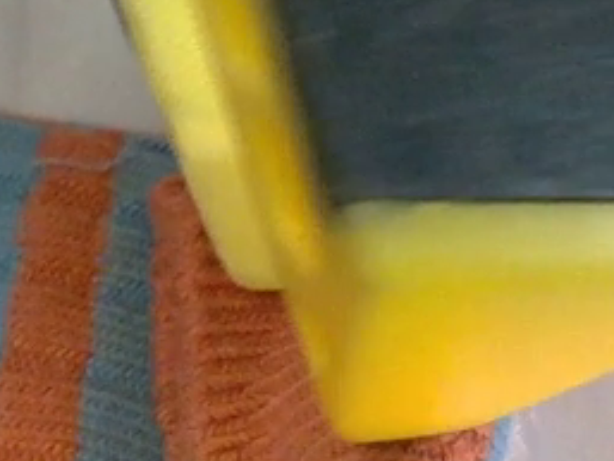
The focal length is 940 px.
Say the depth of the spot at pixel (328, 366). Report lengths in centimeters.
6.8 centimeters
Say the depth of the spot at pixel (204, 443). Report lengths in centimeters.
10.7 centimeters
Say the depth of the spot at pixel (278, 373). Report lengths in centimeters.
10.5 centimeters
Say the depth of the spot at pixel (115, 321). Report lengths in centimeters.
12.5 centimeters
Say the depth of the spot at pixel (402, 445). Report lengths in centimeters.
8.7 centimeters
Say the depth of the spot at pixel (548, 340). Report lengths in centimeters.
5.6 centimeters
